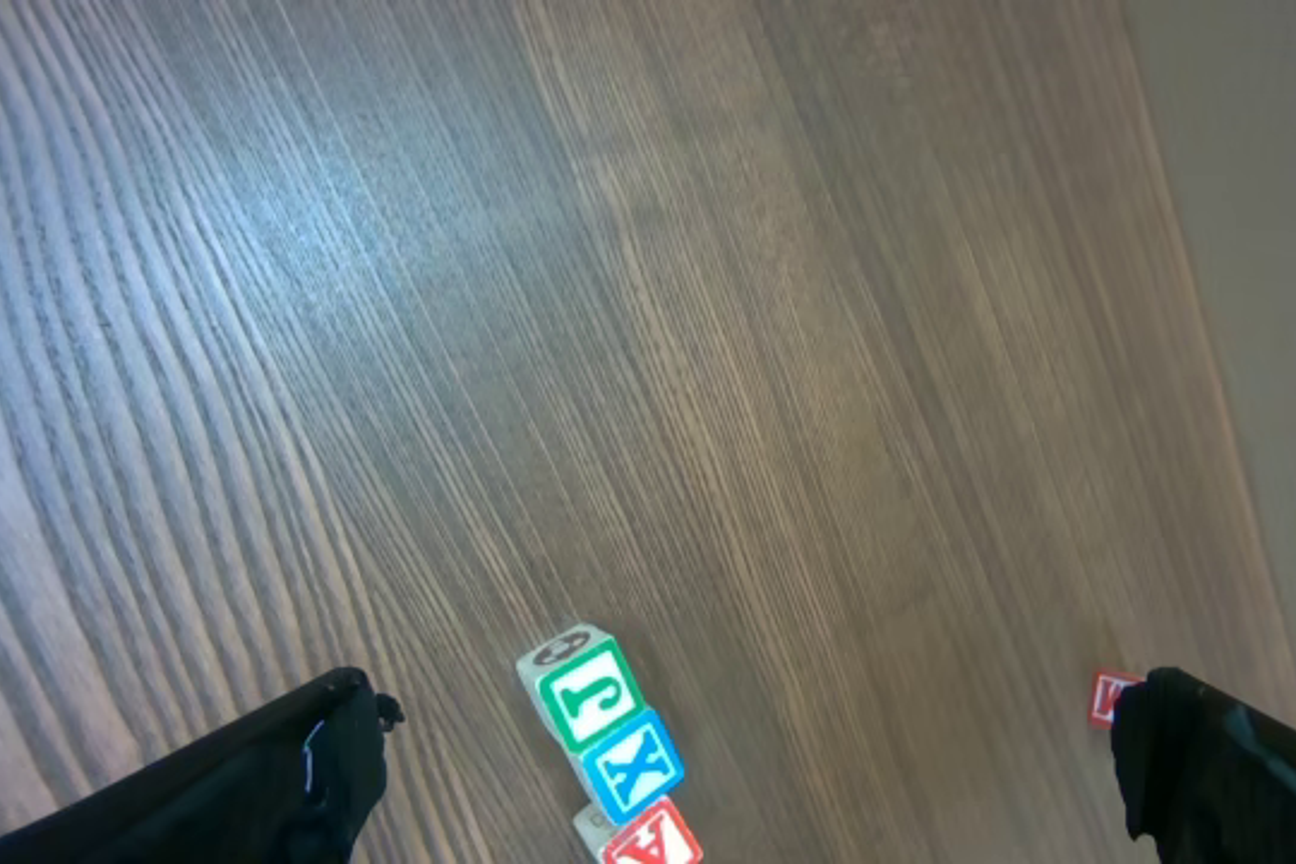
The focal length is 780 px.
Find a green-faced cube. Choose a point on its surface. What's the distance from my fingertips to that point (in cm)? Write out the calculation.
Where the fingertips would meet: at (754, 710), depth ≈ 9.5 cm
Green-faced cube: at (577, 675), depth ≈ 25.7 cm
Forward = object depth - fingertip depth = 25.7 - 9.5 = 16.2 cm
Right of the fingertips ≈ -6.0 cm
Down from the fingertips ≈ 4.6 cm
Straight-line distance = sqrt(forward^2 + right^2 + down^2) = sqrt(16.2^2 + (-6.0)^2 + 4.6^2) = 17.9 cm
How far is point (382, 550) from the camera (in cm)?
25.7
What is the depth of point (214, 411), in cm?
23.6
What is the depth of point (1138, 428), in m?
0.463
